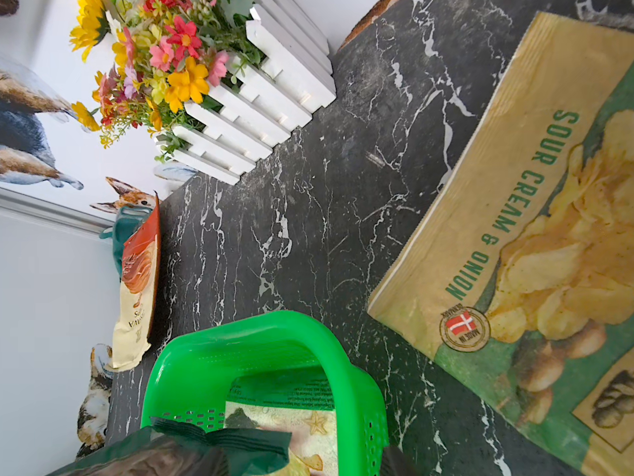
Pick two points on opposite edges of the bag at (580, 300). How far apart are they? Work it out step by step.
Real size: about 23.2 cm
Endpoints: (580, 22), (580, 469)
Size in pixels = 469 - 22 = 447 px
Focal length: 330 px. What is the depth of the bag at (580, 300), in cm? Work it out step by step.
Distance from the camera = focal length * real size / size in pixels = 330 * 23.2 / 447 = 17.1 cm
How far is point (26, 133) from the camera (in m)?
0.554
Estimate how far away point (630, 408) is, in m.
0.138
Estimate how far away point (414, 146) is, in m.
0.296
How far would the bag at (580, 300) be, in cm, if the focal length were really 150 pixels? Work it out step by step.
Distance from the camera = focal length * real size / size in pixels = 150 * 23.2 / 447 = 7.8 cm
